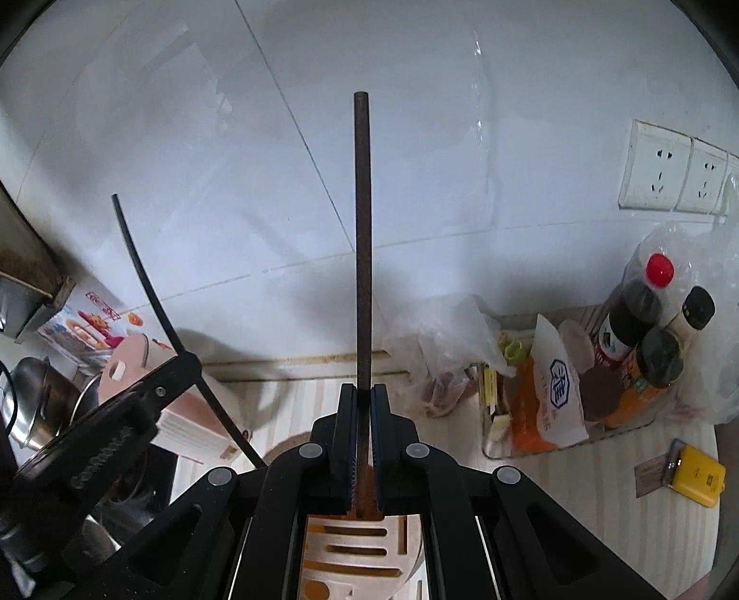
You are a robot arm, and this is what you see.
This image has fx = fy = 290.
Q: How far away from the viewer does the point at <365, 517> sit?
A: around 156 millimetres
Q: Checking: how far is the point at <287, 558> from my camera right now?
A: around 36 millimetres
Q: What depth does the camera see the point at <415, 146> at?
A: around 190 millimetres
Q: Could you tell me how far apart the point at <517, 170> and the point at <316, 447> really are?
A: around 229 millimetres
Q: Next: the point at <473, 198> or the point at <316, 447>, which is closer to the camera?
A: the point at <316, 447>
Q: Is the point at <618, 358> nearer than 500 millimetres to the camera or not?
A: yes
Q: What's the z-distance of the point at <517, 170> from the camera?
A: around 195 millimetres
